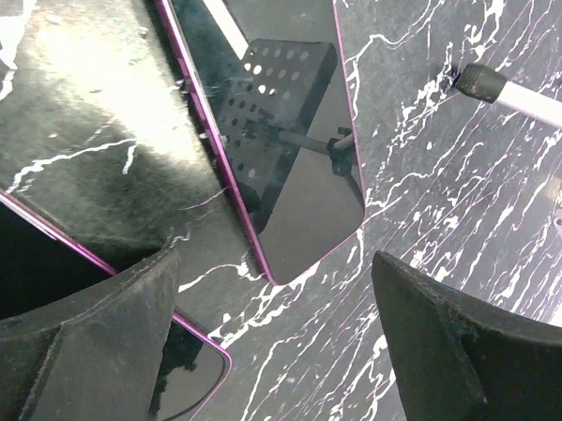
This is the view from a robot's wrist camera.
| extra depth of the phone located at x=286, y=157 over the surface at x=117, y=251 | 0.035m. |
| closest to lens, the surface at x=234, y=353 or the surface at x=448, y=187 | The surface at x=234, y=353. |
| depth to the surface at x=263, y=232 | 0.175m. |
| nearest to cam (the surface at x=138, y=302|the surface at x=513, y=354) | The surface at x=513, y=354. |
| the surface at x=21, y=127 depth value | 0.109m. |
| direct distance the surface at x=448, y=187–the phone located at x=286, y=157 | 0.156m. |
